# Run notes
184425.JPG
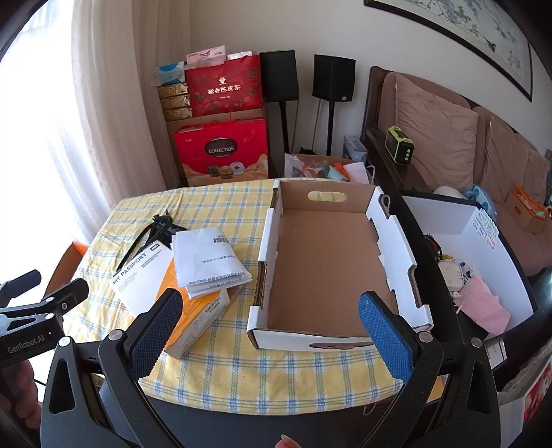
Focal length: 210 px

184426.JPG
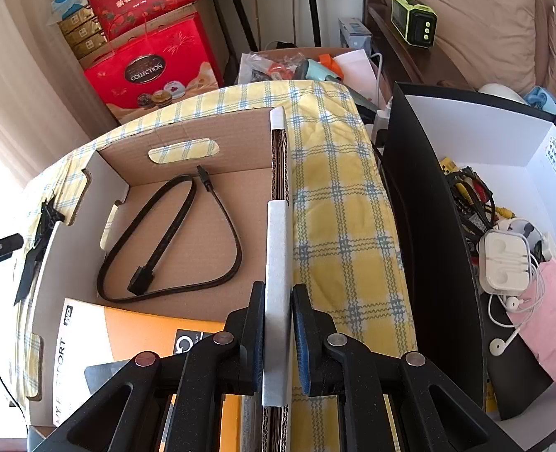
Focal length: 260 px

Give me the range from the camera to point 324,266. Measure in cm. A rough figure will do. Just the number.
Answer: 17
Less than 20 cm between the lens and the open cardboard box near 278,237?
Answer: yep
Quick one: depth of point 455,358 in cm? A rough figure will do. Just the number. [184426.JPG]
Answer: 11
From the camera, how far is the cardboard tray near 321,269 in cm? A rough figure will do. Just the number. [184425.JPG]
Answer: 28
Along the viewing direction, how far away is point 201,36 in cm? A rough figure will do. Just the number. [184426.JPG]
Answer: 44
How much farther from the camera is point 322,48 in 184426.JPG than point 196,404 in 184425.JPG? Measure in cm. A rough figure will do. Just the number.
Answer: 42
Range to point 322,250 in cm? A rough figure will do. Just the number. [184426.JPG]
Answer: 17
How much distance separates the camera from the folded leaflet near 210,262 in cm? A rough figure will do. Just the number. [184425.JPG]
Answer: 24
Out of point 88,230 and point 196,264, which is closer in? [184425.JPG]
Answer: point 196,264
